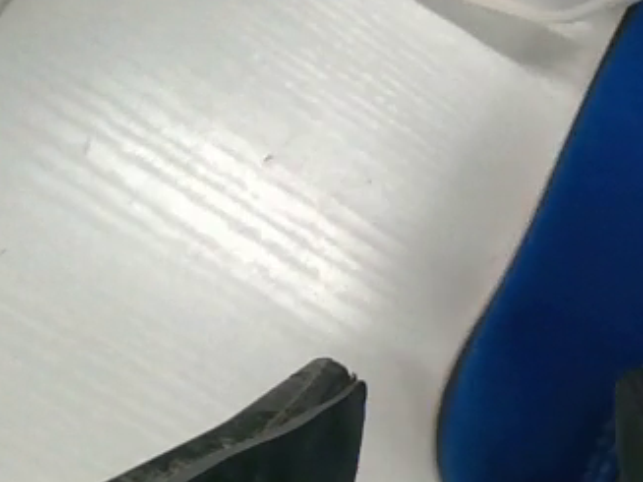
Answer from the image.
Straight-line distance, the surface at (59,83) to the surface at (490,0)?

The distance is about 10.0 cm.

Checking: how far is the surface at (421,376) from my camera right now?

Roughly 20.2 cm from the viewpoint.

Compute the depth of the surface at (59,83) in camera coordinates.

About 21.2 cm.

